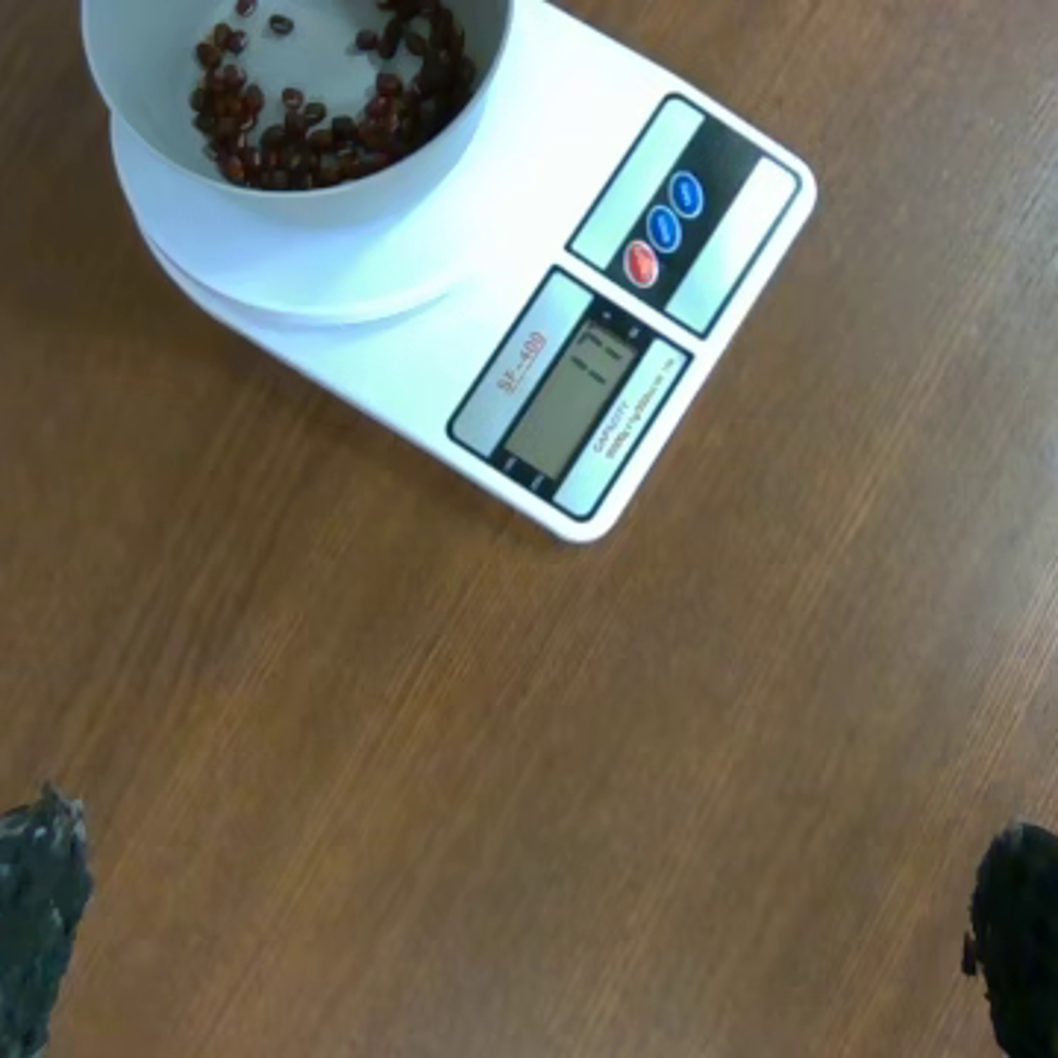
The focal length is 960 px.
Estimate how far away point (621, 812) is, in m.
0.312
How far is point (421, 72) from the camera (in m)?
0.303
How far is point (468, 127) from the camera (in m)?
0.268
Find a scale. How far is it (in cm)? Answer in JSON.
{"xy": [515, 318], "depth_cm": 31.2}
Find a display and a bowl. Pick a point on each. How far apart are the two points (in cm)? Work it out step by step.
Display: at (598, 357), depth: about 31.4 cm
Bowl: at (330, 69), depth: about 30.4 cm
Offset in the image plane: about 12.5 cm
Depth offset = 31.4 - 30.4 = 1.0 cm
Straight-line distance = sqrt(offset in the image plane^2 + depth offset^2) = sqrt(12.5^2 + 1.0^2) = 12.5 cm
